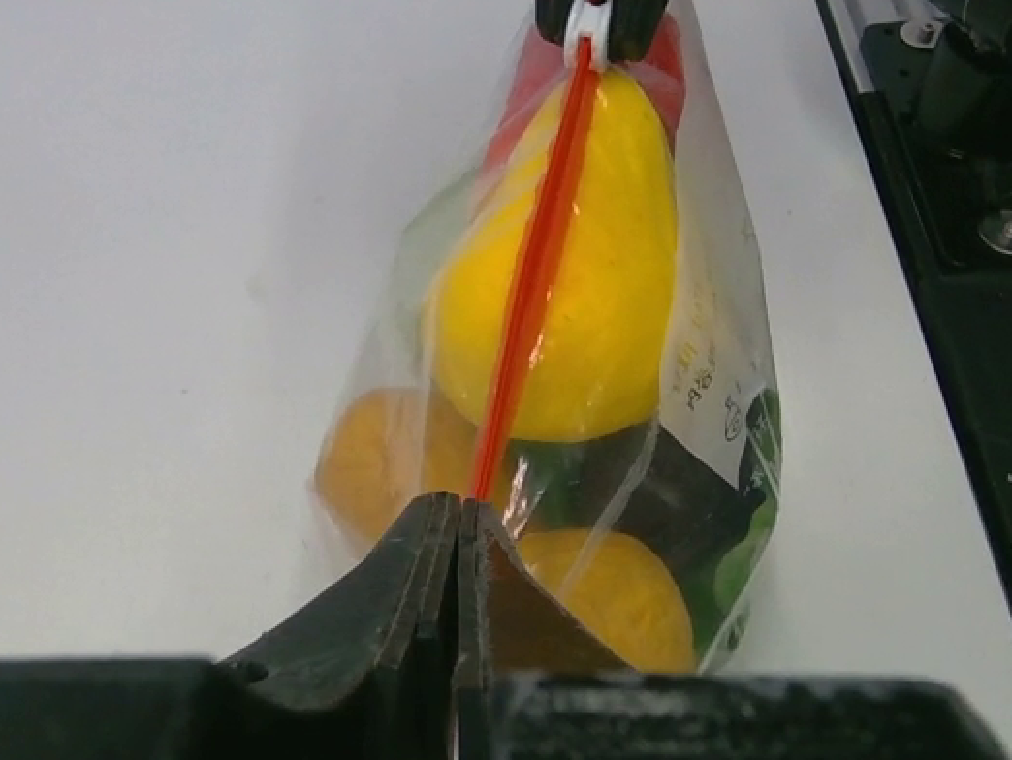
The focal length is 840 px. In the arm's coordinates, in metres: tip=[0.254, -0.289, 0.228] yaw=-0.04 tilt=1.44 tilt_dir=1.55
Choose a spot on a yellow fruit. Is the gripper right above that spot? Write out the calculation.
Yellow fruit: at (592, 379)
Spot straight below the gripper: (539, 745)
Error right in the picture ~ 0.025 m
Error up in the picture ~ 0.039 m
Picture right, in the arm's axes = (cos(yaw), sin(yaw)) = (cos(-0.04), sin(-0.04)) = (0.999, -0.040)
Picture up, in the arm's axes = (-sin(yaw), cos(yaw)) = (0.040, 0.999)
Move = error right * picture right + error up * picture up = 0.025 * (0.999, -0.040) + 0.039 * (0.040, 0.999) = (0.027, 0.038) m
Target = tip + move = (0.254, -0.289) + (0.027, 0.038) = (0.281, -0.251) m
Distance to move = sqrt(0.027**2 + 0.038**2) = 0.047 m
Lined up (within 0.02 m)? 0.047 >= 0.02, so no
